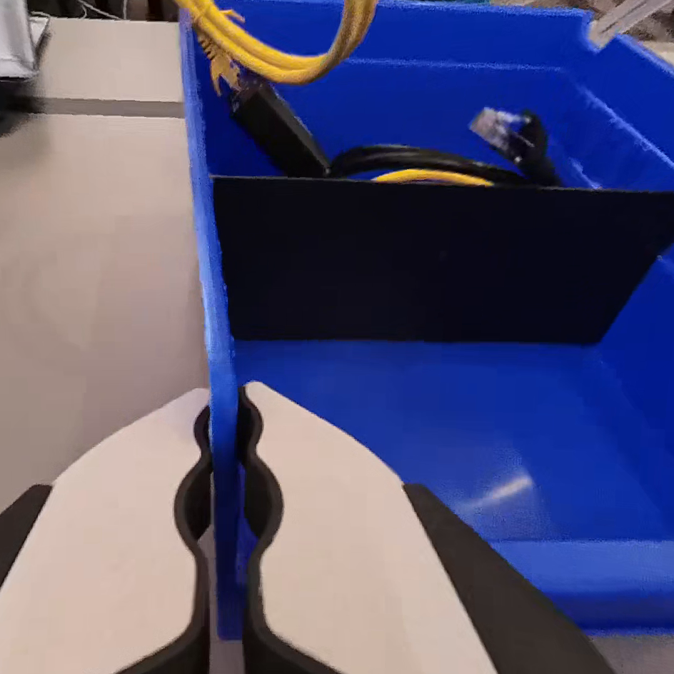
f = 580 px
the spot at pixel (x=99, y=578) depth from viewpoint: 6.9 cm
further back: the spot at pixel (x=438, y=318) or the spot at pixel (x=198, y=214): the spot at pixel (x=438, y=318)
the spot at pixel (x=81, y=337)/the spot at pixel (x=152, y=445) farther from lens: the spot at pixel (x=81, y=337)
